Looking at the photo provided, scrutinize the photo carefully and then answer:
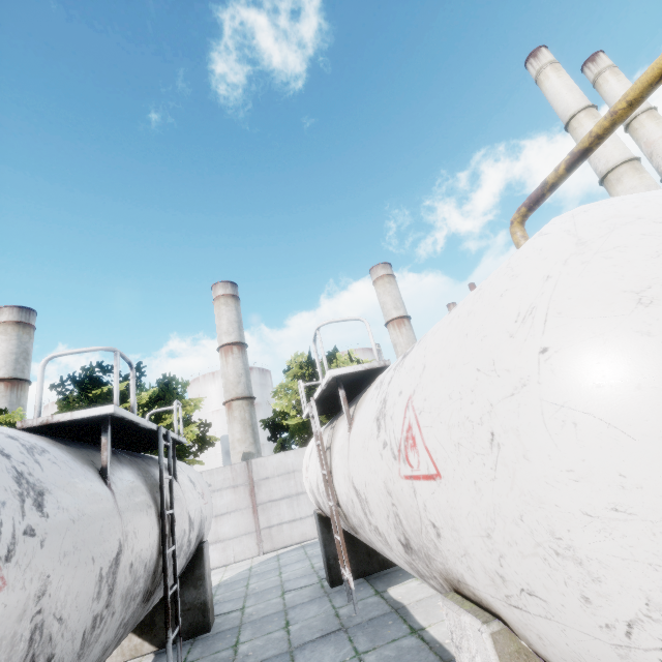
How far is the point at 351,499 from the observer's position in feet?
15.3

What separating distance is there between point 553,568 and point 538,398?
69 cm

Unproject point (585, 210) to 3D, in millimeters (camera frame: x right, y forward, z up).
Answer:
(1547, 2008, 731)

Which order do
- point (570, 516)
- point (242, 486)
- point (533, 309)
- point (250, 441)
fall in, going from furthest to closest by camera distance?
1. point (250, 441)
2. point (242, 486)
3. point (533, 309)
4. point (570, 516)

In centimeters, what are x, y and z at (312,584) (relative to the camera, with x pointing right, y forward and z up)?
(-48, 876, -672)

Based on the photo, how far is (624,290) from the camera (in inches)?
56.3

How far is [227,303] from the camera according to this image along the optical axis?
6719 centimetres

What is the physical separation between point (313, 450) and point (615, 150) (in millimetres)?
32848

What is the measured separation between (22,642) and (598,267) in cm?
403

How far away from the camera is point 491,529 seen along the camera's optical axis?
172 centimetres

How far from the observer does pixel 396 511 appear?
119 inches

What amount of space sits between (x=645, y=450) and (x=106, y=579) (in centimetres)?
440

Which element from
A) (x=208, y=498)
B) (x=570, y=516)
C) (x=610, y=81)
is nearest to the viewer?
(x=570, y=516)

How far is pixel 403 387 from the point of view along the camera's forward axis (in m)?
2.98

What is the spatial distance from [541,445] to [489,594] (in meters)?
1.23

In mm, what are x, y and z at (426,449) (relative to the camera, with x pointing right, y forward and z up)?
(667, 2309, -826)

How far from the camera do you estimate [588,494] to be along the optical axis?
50.3 inches

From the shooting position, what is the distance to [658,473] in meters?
1.17

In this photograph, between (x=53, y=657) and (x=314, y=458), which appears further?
(x=314, y=458)

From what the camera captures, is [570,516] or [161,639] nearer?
[570,516]

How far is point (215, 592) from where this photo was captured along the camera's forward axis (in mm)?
10211

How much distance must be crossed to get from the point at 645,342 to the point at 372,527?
3.69 meters

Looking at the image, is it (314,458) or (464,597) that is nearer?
(464,597)
